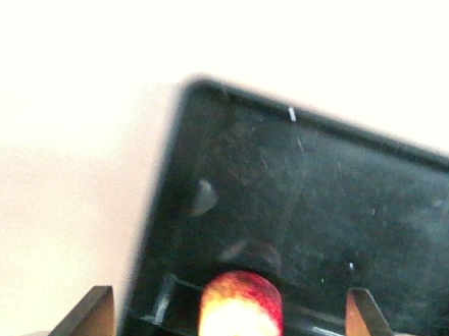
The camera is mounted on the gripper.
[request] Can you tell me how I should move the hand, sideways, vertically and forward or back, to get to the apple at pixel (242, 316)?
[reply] Head 0.1 cm right, 5.8 cm down and 11.0 cm forward.
